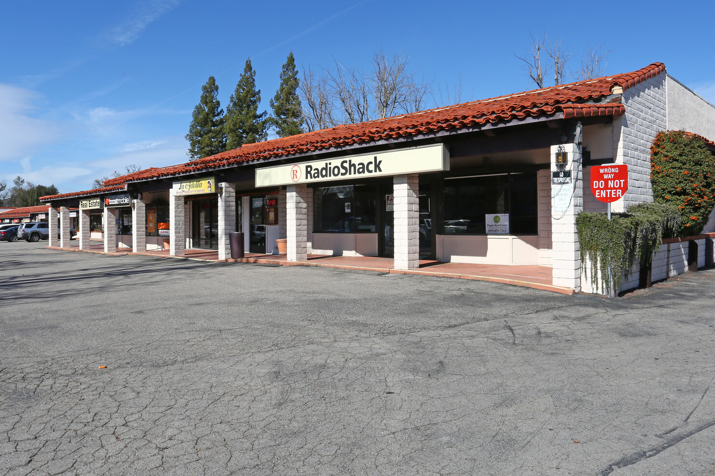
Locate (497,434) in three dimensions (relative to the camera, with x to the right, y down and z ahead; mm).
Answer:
(1002, 1400, 3655)

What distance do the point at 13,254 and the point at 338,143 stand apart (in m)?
20.1

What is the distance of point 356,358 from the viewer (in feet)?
18.0

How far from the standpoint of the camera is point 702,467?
10.4ft

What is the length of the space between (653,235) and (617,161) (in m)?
1.76

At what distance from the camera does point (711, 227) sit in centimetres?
1670

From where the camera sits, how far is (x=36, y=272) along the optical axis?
1542 centimetres

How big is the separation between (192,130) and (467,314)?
45.5 metres

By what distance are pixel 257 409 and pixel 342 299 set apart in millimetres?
4961

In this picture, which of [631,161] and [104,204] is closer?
[631,161]

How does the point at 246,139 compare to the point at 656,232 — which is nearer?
the point at 656,232

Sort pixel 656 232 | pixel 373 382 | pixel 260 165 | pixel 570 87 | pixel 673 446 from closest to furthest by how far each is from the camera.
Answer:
1. pixel 673 446
2. pixel 373 382
3. pixel 656 232
4. pixel 570 87
5. pixel 260 165

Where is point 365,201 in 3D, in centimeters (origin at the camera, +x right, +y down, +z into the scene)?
(26, -126, 1686)

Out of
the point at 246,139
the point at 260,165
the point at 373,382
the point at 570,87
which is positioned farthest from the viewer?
the point at 246,139

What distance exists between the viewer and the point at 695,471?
3135mm

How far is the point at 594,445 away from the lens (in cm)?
348

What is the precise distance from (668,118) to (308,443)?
13.9m

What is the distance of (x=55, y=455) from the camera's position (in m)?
3.38

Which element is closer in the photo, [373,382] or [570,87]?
[373,382]

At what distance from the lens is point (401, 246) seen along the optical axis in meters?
12.8

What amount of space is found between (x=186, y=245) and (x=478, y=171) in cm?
1494

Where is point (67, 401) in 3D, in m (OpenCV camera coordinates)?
(-2.44, 1.37, 4.33)

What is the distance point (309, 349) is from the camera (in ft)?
19.1
